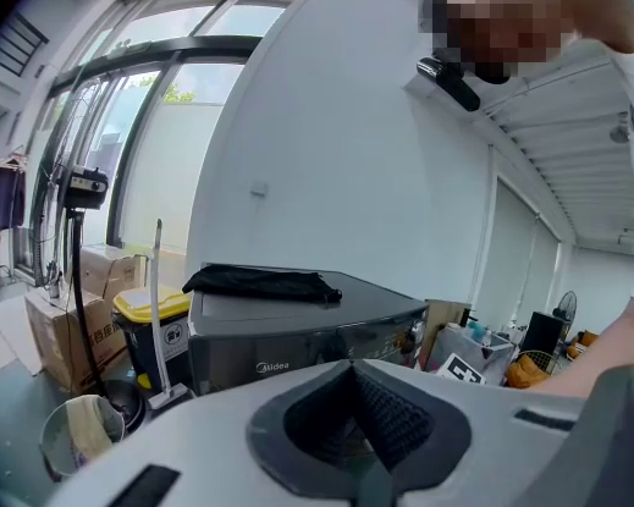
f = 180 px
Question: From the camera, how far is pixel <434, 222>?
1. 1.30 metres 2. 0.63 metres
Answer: 1.

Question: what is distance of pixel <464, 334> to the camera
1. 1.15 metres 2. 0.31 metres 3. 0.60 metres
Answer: 1.

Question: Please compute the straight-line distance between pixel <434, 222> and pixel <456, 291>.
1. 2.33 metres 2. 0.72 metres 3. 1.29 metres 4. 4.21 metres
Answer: 2.

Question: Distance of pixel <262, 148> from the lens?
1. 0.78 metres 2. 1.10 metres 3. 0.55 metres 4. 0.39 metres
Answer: 2.

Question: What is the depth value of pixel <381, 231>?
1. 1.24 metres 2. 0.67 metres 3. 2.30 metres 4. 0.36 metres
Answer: 1.

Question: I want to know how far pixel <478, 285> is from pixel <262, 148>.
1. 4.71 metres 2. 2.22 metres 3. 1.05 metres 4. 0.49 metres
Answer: 2.

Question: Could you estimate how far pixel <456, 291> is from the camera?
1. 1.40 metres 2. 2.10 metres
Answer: 1.

